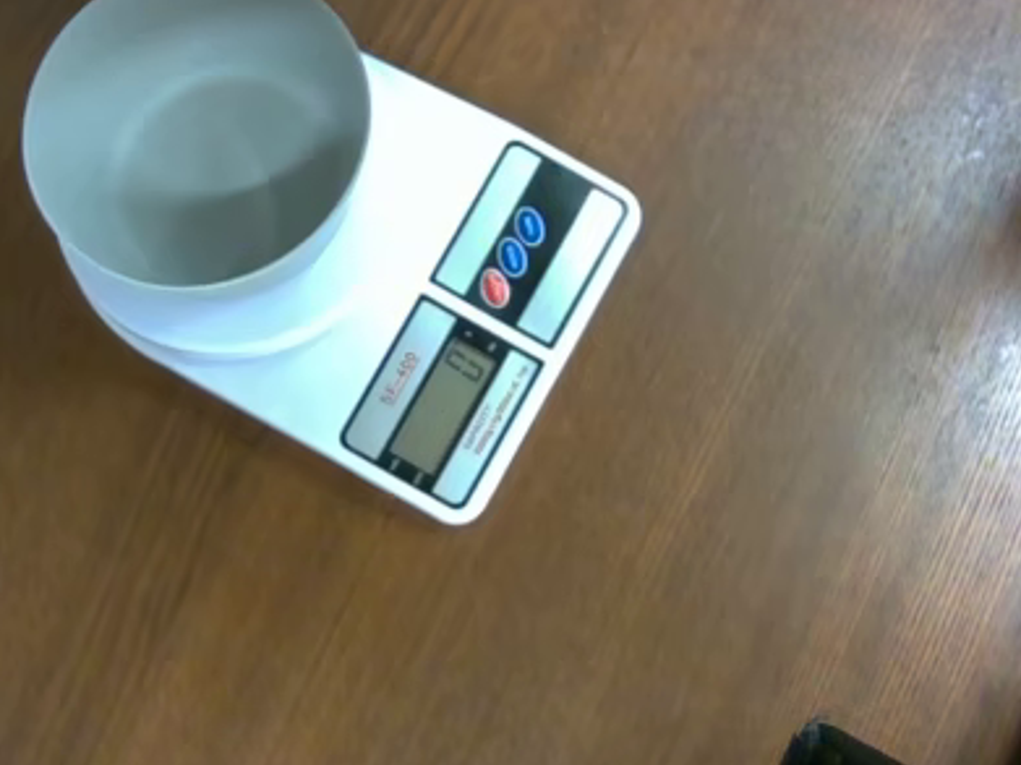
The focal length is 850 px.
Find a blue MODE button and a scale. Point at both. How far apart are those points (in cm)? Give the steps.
Blue MODE button: at (531, 225), depth ≈ 33.8 cm
Scale: at (390, 356), depth ≈ 33.2 cm
Difference across the image ≈ 7.7 cm
Depth difference = 33.8 − 33.2 = 0.6 cm
Straight-line distance = √(difference across the image² + depth difference²) = √(7.7² + 0.6²) = 7.7 cm
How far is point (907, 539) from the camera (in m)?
0.329
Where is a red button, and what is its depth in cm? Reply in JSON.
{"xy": [494, 288], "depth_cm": 33.5}
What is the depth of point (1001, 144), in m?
0.347
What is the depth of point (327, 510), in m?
0.348
